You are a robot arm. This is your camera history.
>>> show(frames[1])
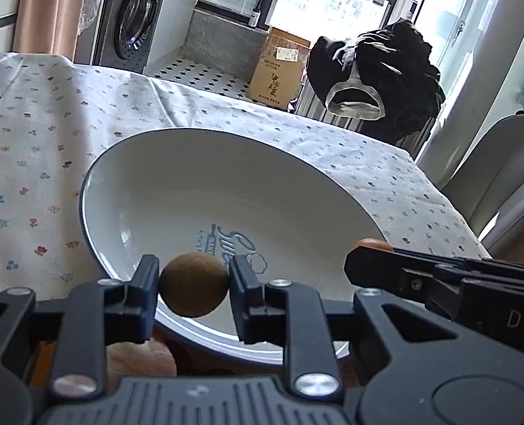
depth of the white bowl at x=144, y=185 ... 11 in
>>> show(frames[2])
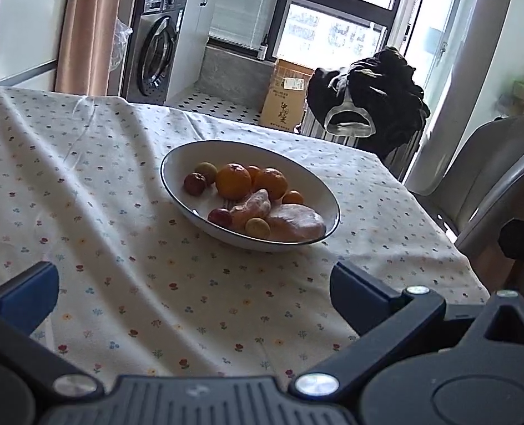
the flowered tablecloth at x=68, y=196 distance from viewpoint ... 15 in
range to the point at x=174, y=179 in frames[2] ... 18 in
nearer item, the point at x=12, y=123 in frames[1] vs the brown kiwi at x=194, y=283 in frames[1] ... The brown kiwi at x=194, y=283 in frames[1]
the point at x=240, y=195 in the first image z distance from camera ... 13 in
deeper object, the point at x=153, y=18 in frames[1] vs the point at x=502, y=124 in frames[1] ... The point at x=153, y=18 in frames[1]
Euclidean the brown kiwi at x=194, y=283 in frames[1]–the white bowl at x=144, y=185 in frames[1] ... 6 in
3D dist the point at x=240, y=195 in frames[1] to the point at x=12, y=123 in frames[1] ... 8 in
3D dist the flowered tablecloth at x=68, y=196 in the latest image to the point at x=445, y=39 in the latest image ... 68 in
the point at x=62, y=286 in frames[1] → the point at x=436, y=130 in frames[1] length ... 52 in
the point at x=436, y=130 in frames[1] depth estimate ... 51 in
